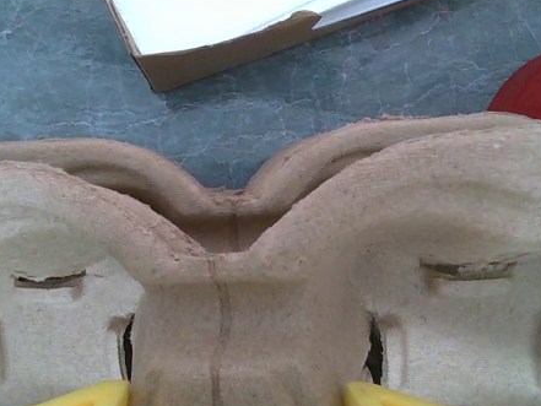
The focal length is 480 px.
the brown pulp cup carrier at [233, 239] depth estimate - 11.1 centimeters
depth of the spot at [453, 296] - 12.4 centimeters
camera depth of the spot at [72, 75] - 20.0 centimeters
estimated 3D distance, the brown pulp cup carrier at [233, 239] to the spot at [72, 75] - 13.3 centimeters
